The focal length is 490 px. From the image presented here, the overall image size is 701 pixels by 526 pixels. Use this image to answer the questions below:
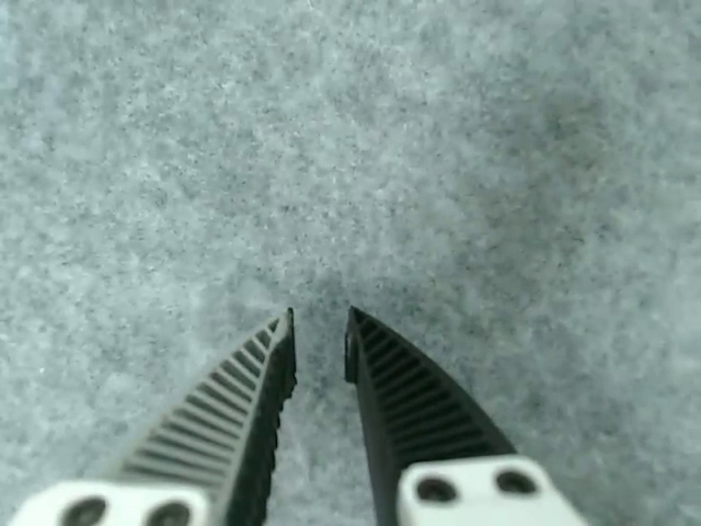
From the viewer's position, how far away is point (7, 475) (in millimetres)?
138

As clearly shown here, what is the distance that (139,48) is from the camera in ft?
0.449

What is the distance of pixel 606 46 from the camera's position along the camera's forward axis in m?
0.143

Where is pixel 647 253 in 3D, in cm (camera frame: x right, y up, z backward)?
(8.7, 0.3, -14.6)

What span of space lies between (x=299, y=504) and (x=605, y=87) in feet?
0.488

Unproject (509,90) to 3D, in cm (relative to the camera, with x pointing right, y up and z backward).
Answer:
(4.6, 5.0, -14.2)

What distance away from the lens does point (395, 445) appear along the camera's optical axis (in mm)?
85

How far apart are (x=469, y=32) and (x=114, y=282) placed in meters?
0.122

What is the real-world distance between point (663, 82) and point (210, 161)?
133mm

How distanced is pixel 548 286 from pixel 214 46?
117mm

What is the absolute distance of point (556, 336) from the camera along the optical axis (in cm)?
14.5

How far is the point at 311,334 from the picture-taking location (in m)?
0.141

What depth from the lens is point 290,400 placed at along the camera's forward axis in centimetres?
14.2

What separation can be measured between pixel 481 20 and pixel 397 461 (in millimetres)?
121

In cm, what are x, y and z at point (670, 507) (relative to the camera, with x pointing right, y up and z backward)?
(9.7, -7.3, -14.8)

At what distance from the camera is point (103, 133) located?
0.137 metres

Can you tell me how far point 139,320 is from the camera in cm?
13.9

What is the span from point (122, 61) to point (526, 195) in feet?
0.391
